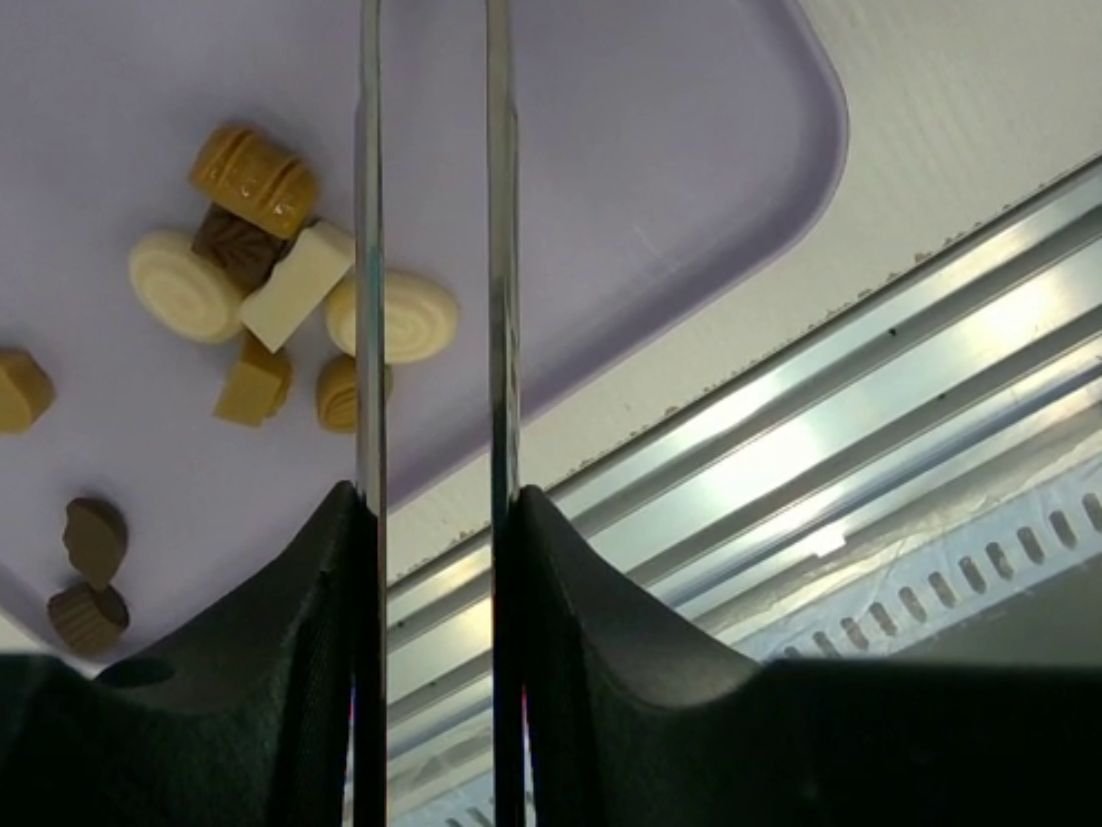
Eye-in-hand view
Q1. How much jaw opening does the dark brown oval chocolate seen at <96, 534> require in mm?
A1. About 20 millimetres

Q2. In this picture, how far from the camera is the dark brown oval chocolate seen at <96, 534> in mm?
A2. About 281 millimetres

